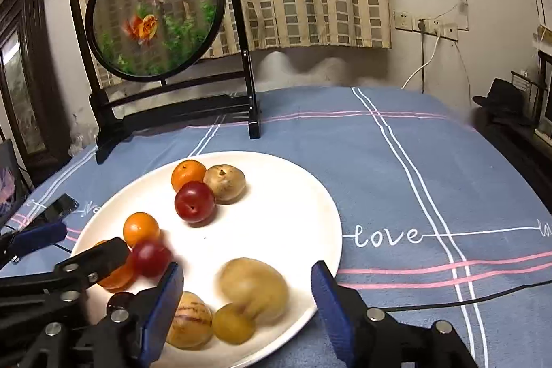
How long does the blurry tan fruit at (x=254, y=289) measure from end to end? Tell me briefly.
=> About 4.8 cm, I think.
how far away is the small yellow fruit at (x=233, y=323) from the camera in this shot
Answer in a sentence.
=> It's roughly 14.0 cm from the lens.
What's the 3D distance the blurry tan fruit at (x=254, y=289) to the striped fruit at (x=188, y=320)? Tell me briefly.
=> Roughly 4.6 cm in a straight line.
